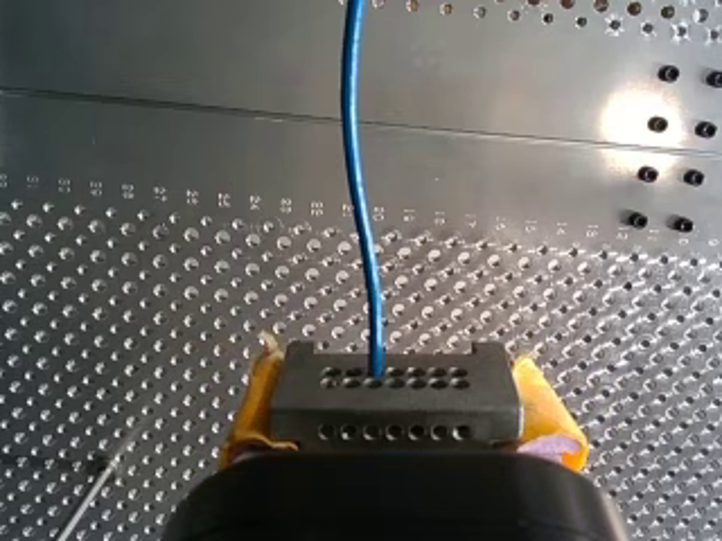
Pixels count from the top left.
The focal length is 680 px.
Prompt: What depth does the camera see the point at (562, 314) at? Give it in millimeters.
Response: ~456 mm.

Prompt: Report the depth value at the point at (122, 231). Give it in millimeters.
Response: ~447 mm.

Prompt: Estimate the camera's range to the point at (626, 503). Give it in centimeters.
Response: ~50 cm.

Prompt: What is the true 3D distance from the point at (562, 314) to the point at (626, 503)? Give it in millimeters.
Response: ~163 mm.

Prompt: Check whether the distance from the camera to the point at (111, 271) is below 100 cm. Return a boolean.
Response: True

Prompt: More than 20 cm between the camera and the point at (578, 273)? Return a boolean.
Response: True

